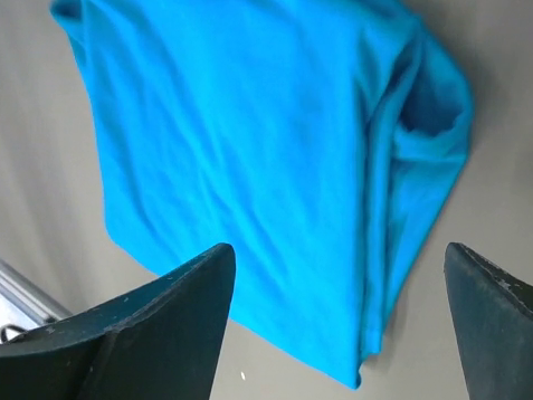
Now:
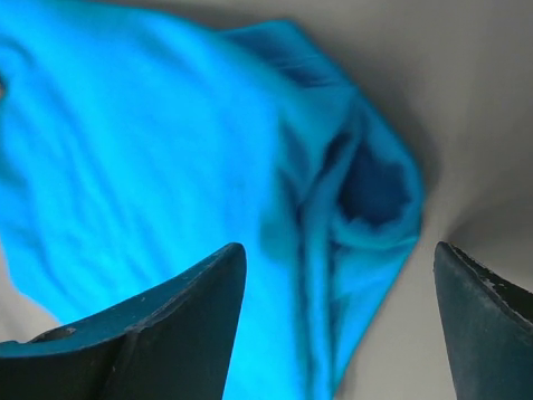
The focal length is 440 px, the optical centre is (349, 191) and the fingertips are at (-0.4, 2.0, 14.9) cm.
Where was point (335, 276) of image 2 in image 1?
[393, 196]
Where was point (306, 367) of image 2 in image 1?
[362, 290]
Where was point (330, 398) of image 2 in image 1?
[380, 327]
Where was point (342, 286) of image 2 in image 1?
[398, 207]
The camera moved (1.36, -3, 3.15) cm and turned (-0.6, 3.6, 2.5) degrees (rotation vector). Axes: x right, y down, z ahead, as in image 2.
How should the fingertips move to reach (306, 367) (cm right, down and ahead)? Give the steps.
Same point in image 1: (362, 290)
Lens distortion: small
With the camera's turn undone = (362, 290) rotated by (0.6, -3.6, -2.5) degrees = (339, 285)
Parallax in y = 285 − 367 = -82 px
Pixels from centre = 285 − 191 = 94 px
Depth = (focal length × move down − pixels from centre × move ahead) / parallax = (440 × (-3) − 94 × 3.15) / (-82) = (-1320 − 296.1) / (-82) = -1616.1 / (-82) = 19.7 cm
Right of the camera = (x − centre x) × depth / focal length = (306 − 349) × 19.7 / 440 = -1.9 cm
Down from the camera = (y − centre y) × depth / focal length = (367 − 191) × 19.7 / 440 = 7.9 cm
From the fingertips = (right, down, depth) − fingertips = (-1.9, 7.9, 19.7) − (-0.4, 2.0, 14.9) = (-1.5, 5.9, 4.8) cm
Would the fingertips close on that exact spot? no
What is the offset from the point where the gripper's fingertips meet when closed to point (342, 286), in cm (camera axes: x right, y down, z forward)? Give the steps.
Same point in image 1: (398, 207)
Lens distortion: small
With the camera's turn undone = (398, 207) rotated by (0.6, -3.6, -2.5) degrees = (371, 201)
Parallax in y = 201 − 286 = -85 px
Pixels from centre = 201 − 191 = 10 px
Depth = (focal length × move down − pixels from centre × move ahead) / parallax = (440 × (-3) − 10 × 3.15) / (-85) = (-1320 − 31.5) / (-85) = -1351.5 / (-85) = 15.9 cm
Right of the camera = (x − centre x) × depth / focal length = (342 − 349) × 15.9 / 440 = -0.3 cm
Down from the camera = (y − centre y) × depth / focal length = (286 − 191) × 15.9 / 440 = 3.4 cm
From the fingertips = (right, down, depth) − fingertips = (-0.3, 3.4, 15.9) − (-0.4, 2.0, 14.9) = (0.1, 1.4, 1.0) cm
Would the fingertips close on that exact spot? maybe
